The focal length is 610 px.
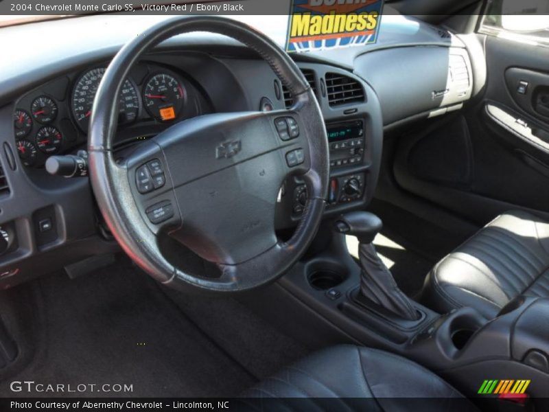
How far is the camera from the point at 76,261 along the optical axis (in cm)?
161

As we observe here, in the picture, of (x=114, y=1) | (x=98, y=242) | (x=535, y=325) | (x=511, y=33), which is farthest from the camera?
(x=511, y=33)

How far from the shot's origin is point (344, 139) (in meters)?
1.94

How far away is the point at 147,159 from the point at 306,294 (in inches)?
32.3

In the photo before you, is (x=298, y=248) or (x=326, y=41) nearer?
(x=298, y=248)

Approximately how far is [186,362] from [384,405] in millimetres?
903

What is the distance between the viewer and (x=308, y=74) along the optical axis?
5.95 ft

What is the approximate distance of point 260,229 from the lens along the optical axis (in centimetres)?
137

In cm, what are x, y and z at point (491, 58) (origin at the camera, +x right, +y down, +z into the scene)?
(90, -61, 254)

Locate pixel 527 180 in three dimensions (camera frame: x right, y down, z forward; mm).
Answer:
(1031, -102, 2482)

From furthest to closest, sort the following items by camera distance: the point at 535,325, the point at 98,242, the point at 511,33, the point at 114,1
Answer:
the point at 511,33
the point at 114,1
the point at 98,242
the point at 535,325

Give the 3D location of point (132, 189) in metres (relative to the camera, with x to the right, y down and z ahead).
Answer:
(-0.27, -0.03, 1.16)

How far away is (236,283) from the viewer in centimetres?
131

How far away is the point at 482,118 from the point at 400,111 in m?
0.54

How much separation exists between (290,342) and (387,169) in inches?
46.2

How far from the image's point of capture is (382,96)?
2.15m

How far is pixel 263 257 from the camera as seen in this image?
1.37 metres

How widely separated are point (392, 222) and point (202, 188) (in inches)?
68.2

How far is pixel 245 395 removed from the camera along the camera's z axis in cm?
133

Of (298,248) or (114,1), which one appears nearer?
(298,248)

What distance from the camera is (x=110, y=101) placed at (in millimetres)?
1112

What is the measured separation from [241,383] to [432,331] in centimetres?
71

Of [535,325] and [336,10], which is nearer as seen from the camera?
[535,325]
